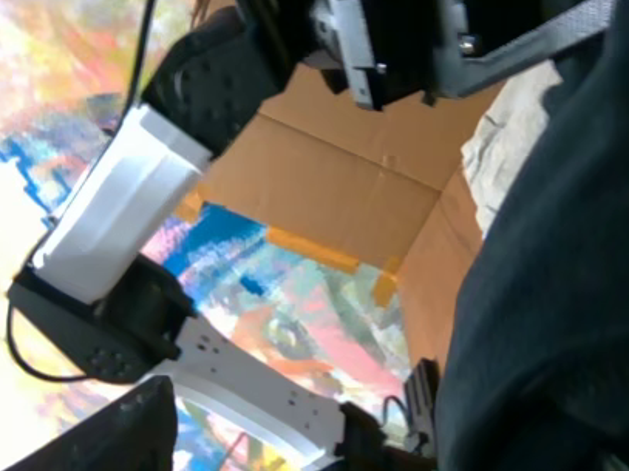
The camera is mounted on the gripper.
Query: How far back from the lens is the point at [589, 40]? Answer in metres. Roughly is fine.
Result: 0.14 metres.
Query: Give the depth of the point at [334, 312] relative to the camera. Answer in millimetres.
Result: 1154 millimetres.
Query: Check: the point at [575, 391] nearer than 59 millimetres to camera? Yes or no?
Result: No.
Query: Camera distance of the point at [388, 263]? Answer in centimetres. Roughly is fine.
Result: 109 centimetres.
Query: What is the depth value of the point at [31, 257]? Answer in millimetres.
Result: 405 millimetres.
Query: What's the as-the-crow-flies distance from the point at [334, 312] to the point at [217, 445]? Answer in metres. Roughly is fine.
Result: 0.53 metres.
